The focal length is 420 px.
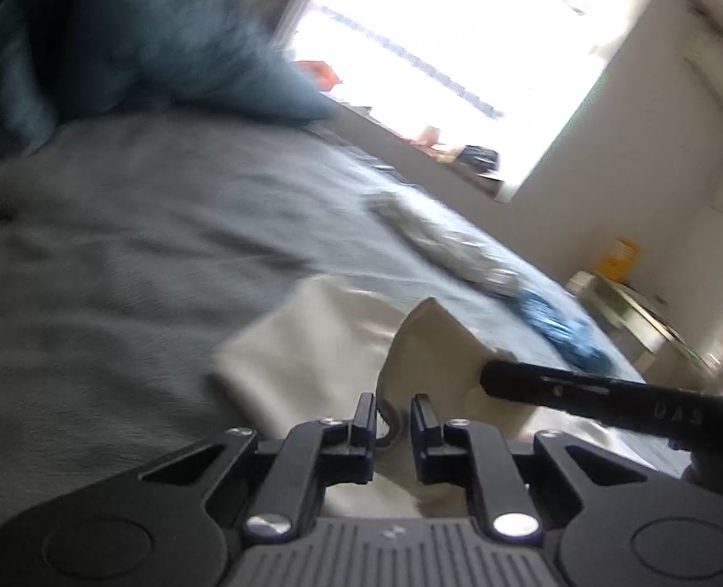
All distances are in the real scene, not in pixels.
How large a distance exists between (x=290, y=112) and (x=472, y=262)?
2.086ft

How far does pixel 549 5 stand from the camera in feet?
7.41

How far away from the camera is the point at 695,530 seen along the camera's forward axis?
0.04 meters

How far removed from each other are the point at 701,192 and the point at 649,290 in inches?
31.69

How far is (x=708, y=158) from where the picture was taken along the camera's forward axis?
1966 mm

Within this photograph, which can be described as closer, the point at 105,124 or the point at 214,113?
the point at 105,124

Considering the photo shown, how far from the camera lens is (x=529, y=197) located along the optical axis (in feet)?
7.09

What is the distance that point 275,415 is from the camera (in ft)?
0.81

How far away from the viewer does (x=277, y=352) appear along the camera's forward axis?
0.30 m

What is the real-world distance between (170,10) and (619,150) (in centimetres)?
241.7

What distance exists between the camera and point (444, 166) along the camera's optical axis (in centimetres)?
214.6

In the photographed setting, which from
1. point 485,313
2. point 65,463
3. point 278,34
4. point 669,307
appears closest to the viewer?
point 65,463

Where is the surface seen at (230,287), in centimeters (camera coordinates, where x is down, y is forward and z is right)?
(-0.6, 34.0, -11.0)

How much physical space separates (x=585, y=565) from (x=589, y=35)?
9.997ft

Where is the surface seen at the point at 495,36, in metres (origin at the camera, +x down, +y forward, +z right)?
(-1.822, 2.431, 0.905)

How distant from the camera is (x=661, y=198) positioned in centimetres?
207.9

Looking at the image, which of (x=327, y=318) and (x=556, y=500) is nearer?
(x=556, y=500)

